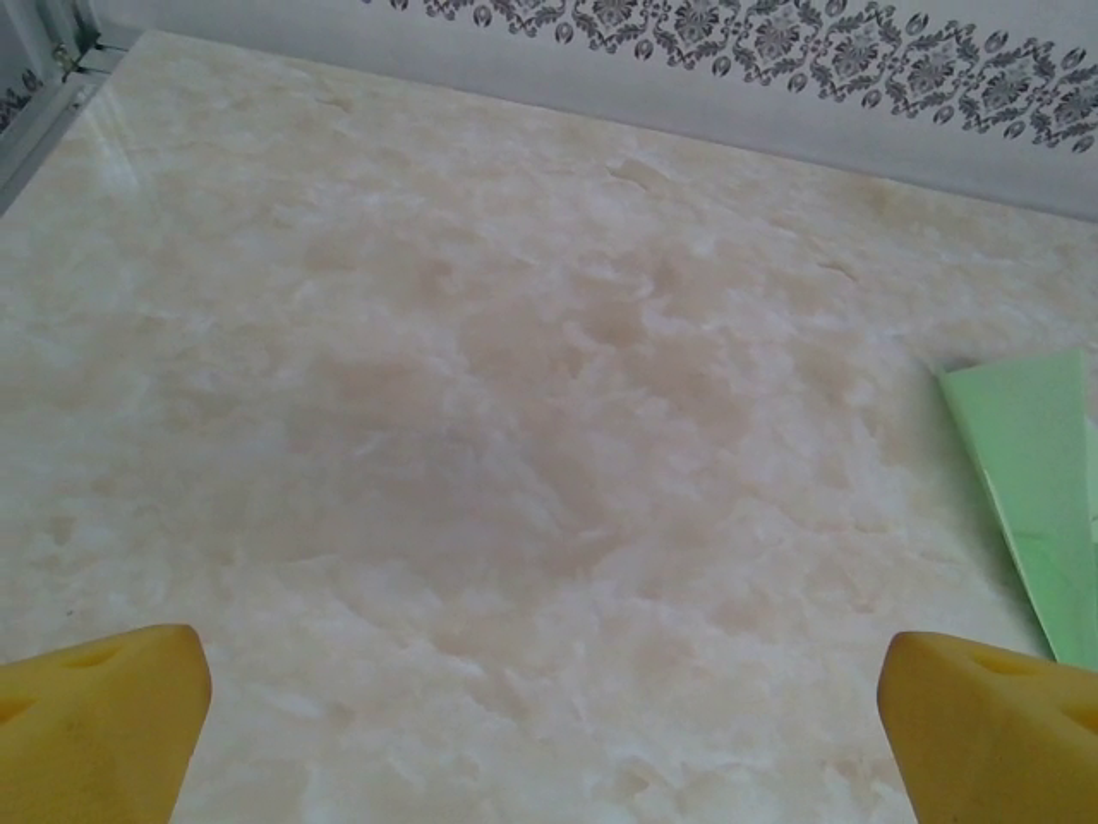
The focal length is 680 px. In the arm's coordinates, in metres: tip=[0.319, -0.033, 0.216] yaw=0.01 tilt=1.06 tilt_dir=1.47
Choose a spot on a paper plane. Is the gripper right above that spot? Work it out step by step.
Paper plane: pixel (1035, 488)
Spot straight below the gripper: (440, 797)
Error right in the picture ≈ 0.323 m
Error up in the picture ≈ 0.158 m
Picture right, in the arm's axes = (cos(yaw), sin(yaw)) = (cos(0.01), sin(0.01)) = (1.000, 0.010)
Picture up, in the arm's axes = (-sin(yaw), cos(yaw)) = (-0.010, 1.000)
Move = error right × picture right + error up × picture up = 0.323 × (1.000, 0.010) + 0.158 × (-0.010, 1.000) = (0.321, 0.161) m
Target = tip + move = (0.319, -0.033) + (0.321, 0.161) = (0.640, 0.128) m
Distance to move = √(0.321² + 0.161²) = 0.359 m
Lined up (within 0.02 m)? 0.359 ≥ 0.02, so no
